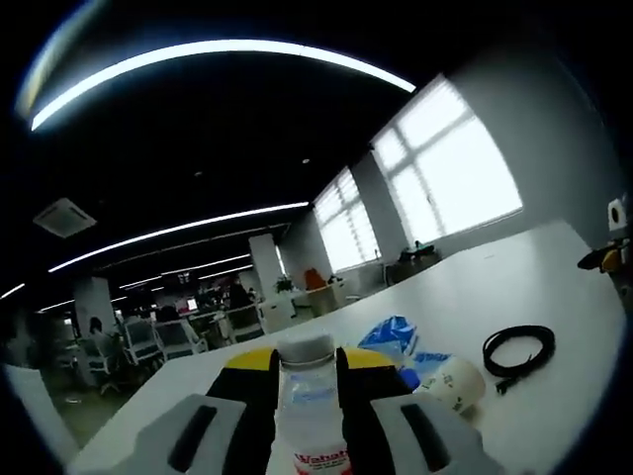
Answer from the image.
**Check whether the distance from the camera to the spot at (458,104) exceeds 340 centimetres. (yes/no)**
no

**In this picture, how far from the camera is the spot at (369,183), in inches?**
I'd say 141.9 inches.

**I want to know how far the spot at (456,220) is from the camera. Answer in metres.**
That's 2.161 metres.

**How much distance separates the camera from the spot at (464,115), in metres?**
1.562 metres.

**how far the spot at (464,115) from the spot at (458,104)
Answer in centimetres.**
Approximately 16.8 centimetres.

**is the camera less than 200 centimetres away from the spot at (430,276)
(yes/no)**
yes

